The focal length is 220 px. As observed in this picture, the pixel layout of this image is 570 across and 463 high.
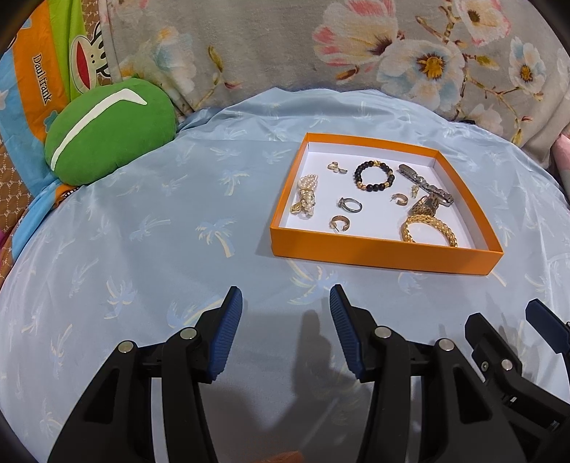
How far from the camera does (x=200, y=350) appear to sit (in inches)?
2.73

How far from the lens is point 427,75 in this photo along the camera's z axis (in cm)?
32.1

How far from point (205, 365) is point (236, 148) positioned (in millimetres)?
333

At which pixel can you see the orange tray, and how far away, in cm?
[379,255], 15.2 cm

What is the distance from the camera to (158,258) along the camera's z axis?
0.598 feet

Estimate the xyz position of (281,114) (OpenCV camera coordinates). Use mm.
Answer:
(-8, -233, 403)

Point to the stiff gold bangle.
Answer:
(429, 231)

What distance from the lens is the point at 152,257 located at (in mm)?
183

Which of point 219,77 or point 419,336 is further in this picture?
point 219,77

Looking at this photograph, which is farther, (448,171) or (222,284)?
(448,171)

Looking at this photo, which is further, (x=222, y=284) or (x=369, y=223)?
(x=369, y=223)

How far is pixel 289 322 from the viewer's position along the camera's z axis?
137 millimetres

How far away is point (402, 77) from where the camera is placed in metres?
0.350

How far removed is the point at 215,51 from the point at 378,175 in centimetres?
43.2

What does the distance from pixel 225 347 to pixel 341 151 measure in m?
0.296

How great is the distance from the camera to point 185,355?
0.206 feet

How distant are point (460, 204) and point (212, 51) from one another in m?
0.541

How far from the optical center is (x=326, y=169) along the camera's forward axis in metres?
0.278

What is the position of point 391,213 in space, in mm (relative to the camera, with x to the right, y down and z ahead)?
(110, -19, 212)
